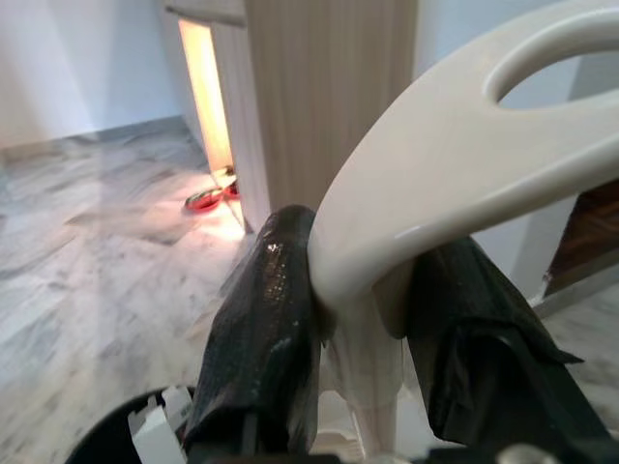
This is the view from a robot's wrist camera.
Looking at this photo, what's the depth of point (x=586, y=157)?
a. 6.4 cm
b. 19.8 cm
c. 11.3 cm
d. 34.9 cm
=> a
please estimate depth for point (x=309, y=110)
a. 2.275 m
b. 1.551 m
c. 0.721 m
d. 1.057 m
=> d
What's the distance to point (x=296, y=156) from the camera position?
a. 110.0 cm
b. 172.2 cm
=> a
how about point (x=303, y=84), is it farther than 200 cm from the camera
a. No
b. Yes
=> a
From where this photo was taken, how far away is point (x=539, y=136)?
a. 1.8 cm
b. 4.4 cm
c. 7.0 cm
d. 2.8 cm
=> c
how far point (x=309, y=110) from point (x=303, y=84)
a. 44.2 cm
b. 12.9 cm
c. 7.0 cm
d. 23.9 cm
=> c
